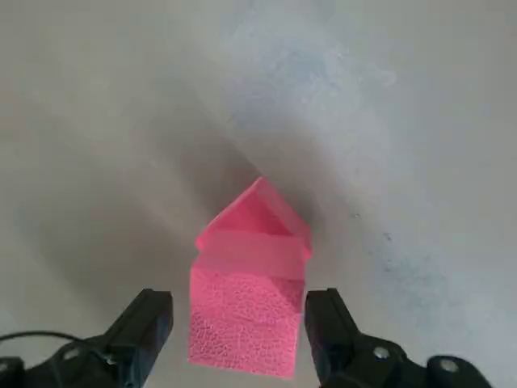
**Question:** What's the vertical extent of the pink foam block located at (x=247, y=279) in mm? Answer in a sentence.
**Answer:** It's 125 millimeters tall.

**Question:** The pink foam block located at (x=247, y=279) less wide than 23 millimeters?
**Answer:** No

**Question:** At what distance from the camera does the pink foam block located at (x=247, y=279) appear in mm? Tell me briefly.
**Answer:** 154 millimeters.

